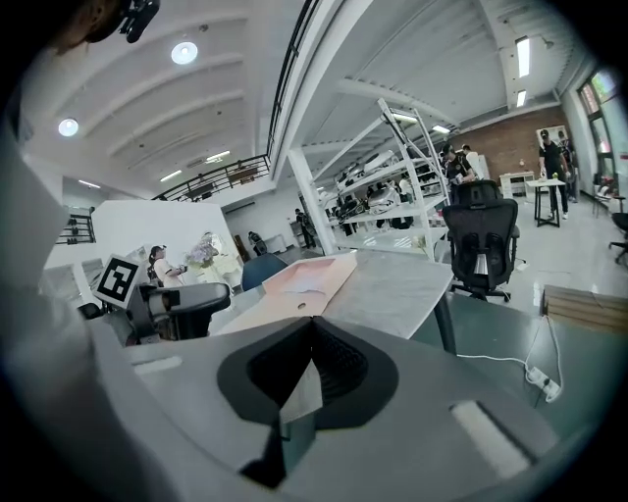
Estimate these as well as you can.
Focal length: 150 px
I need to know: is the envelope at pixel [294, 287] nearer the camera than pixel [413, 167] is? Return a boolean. True
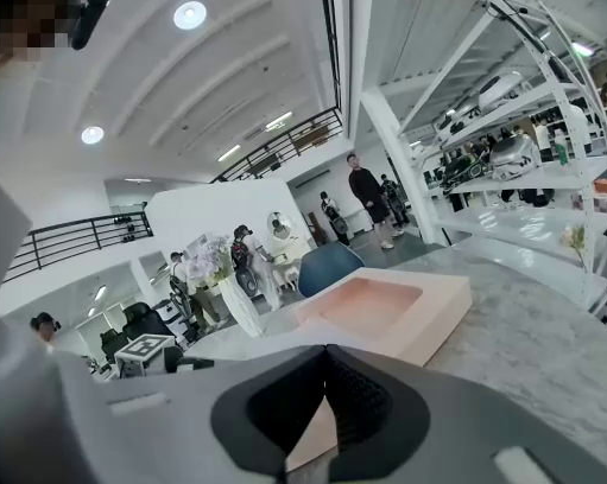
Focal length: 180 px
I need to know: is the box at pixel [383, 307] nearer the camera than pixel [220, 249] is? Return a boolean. True
